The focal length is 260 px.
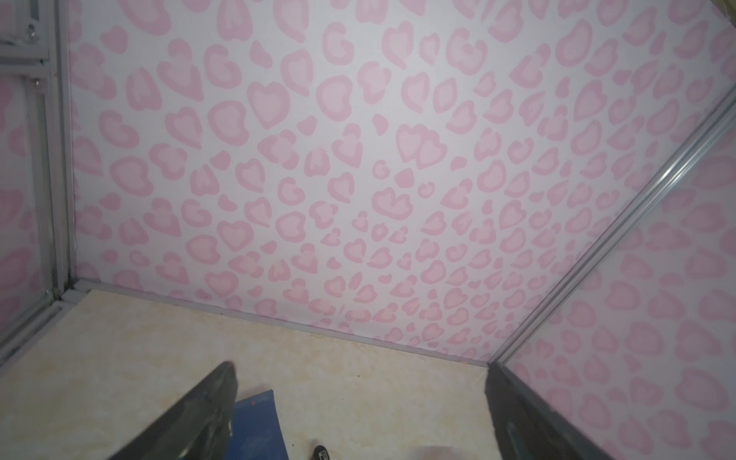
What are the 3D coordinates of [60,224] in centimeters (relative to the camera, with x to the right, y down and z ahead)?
(-55.1, -0.9, 47.5)

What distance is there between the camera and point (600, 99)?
553 millimetres

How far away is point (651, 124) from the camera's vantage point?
1.965 ft

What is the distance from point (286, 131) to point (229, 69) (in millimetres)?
124

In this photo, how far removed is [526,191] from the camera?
62.6cm

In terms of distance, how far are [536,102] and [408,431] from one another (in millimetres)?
714

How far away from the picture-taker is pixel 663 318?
0.58 meters

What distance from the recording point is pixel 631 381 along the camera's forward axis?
60.4 centimetres

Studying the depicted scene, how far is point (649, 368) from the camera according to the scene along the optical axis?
585mm

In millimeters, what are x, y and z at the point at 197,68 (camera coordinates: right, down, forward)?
(-266, -250, 427)

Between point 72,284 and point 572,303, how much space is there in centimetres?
124.9

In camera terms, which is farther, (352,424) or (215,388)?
(352,424)

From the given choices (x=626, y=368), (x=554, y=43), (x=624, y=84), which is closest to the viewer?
(x=554, y=43)

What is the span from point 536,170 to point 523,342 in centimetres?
54.2

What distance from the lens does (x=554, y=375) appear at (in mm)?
748

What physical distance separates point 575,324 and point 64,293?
49.13 inches

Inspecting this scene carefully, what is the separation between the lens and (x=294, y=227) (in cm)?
57.8

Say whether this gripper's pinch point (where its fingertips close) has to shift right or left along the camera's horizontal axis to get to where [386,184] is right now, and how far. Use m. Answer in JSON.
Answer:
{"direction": "right", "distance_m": 0.062}

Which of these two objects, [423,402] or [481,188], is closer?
[481,188]

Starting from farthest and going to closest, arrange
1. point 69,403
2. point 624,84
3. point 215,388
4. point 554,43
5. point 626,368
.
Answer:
point 626,368 → point 624,84 → point 554,43 → point 69,403 → point 215,388

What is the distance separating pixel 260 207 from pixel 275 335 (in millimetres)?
293

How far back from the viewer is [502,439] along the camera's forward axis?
83 millimetres

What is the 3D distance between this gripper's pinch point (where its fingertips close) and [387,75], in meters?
0.50

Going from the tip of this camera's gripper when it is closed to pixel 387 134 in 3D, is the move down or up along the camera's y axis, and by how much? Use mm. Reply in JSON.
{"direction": "up", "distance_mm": 230}

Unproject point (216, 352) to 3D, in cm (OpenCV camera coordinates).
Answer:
(-29.3, 23.8, 53.4)

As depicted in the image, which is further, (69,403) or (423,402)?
(423,402)

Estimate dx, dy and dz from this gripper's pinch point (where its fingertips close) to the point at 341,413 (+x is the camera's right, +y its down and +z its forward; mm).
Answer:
(-34, 310, 444)
